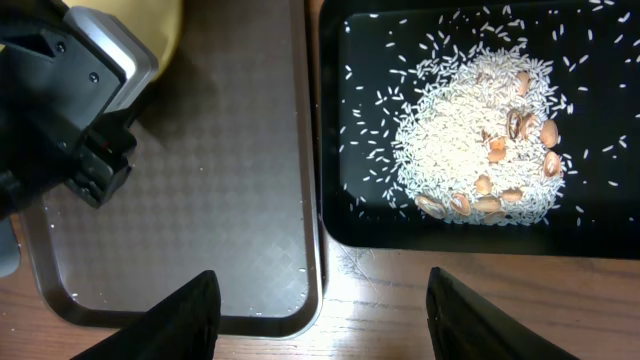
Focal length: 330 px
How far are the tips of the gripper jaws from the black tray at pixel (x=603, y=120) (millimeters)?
266 mm.

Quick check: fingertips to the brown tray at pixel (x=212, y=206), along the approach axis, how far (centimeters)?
19.0 cm.

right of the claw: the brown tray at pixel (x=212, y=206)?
No.

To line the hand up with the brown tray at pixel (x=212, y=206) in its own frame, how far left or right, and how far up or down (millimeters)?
Left: 98 mm, then down: 77 mm.

